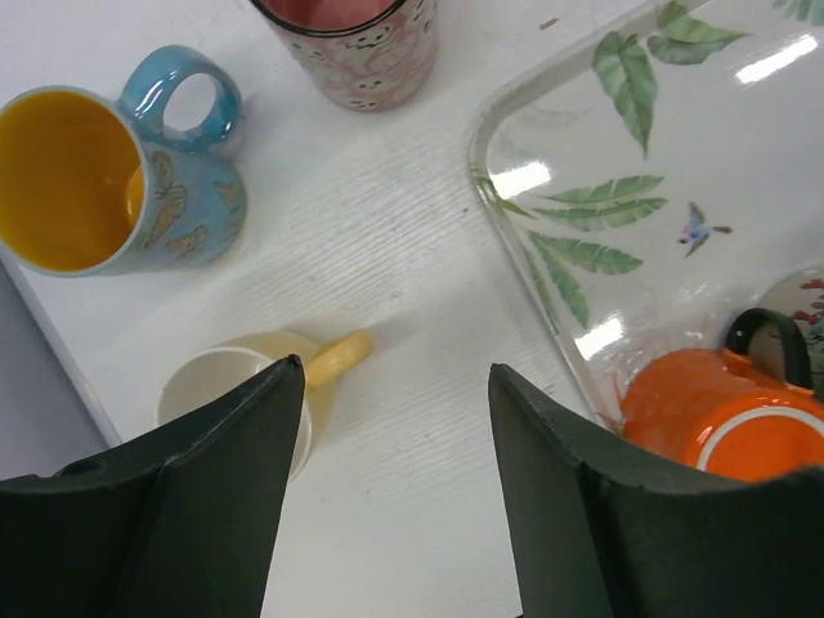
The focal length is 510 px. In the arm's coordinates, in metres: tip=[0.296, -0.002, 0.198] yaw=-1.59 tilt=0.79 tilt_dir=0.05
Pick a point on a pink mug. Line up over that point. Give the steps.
Pink mug: at (367, 50)
Going straight down, the gripper lands at: (427, 314)
Offset right in the picture ~ -0.021 m
Offset up in the picture ~ 0.128 m
Picture right, in the arm's axes = (cos(yaw), sin(yaw)) = (cos(-1.59), sin(-1.59)) = (-0.019, -1.000)
Picture up, in the arm's axes = (-sin(yaw), cos(yaw)) = (1.000, -0.019)
Move = offset right * picture right + offset up * picture up = -0.021 * (-0.019, -1.000) + 0.128 * (1.000, -0.019) = (0.128, 0.019) m
Goal = tip + move = (0.296, -0.002) + (0.128, 0.019) = (0.424, 0.017) m
Distance to move = sqrt(0.128**2 + 0.019**2) = 0.129 m
Lined up before the move (within 0.02 m)? 0.129 >= 0.02, so no
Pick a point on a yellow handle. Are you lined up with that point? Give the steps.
Yellow handle: at (339, 357)
Going straight down, the gripper lands at: (427, 314)
Offset right in the picture ~ -0.038 m
Offset up in the picture ~ -0.013 m
Picture right, in the arm's axes = (cos(yaw), sin(yaw)) = (cos(-1.59), sin(-1.59)) = (-0.019, -1.000)
Picture up, in the arm's axes = (-sin(yaw), cos(yaw)) = (1.000, -0.019)
Move = offset right * picture right + offset up * picture up = -0.038 * (-0.019, -1.000) + (-0.013) * (1.000, -0.019) = (-0.012, 0.038) m
Goal = tip + move = (0.296, -0.002) + (-0.012, 0.038) = (0.284, 0.036) m
Distance to move = sqrt((-0.012)**2 + 0.038**2) = 0.040 m
Lined up (within 0.02 m)? 0.040 >= 0.02, so no
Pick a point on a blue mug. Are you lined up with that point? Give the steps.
Blue mug: at (110, 192)
Going straight down, the gripper lands at: (427, 314)
Offset right in the picture ~ -0.186 m
Offset up in the picture ~ 0.075 m
Picture right, in the arm's axes = (cos(yaw), sin(yaw)) = (cos(-1.59), sin(-1.59)) = (-0.019, -1.000)
Picture up, in the arm's axes = (-sin(yaw), cos(yaw)) = (1.000, -0.019)
Move = offset right * picture right + offset up * picture up = -0.186 * (-0.019, -1.000) + 0.075 * (1.000, -0.019) = (0.079, 0.185) m
Goal = tip + move = (0.296, -0.002) + (0.079, 0.185) = (0.375, 0.183) m
Distance to move = sqrt(0.079**2 + 0.185**2) = 0.201 m
Lined up (within 0.02 m)? 0.201 >= 0.02, so no
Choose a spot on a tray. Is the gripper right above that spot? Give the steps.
Tray: at (648, 174)
Going straight down, the gripper lands at: (427, 314)
Offset right in the picture ~ 0.136 m
Offset up in the picture ~ 0.089 m
Picture right, in the arm's axes = (cos(yaw), sin(yaw)) = (cos(-1.59), sin(-1.59)) = (-0.019, -1.000)
Picture up, in the arm's axes = (-sin(yaw), cos(yaw)) = (1.000, -0.019)
Move = offset right * picture right + offset up * picture up = 0.136 * (-0.019, -1.000) + 0.089 * (1.000, -0.019) = (0.086, -0.138) m
Goal = tip + move = (0.296, -0.002) + (0.086, -0.138) = (0.382, -0.140) m
Distance to move = sqrt(0.086**2 + (-0.138)**2) = 0.163 m
Lined up (within 0.02 m)? 0.163 >= 0.02, so no
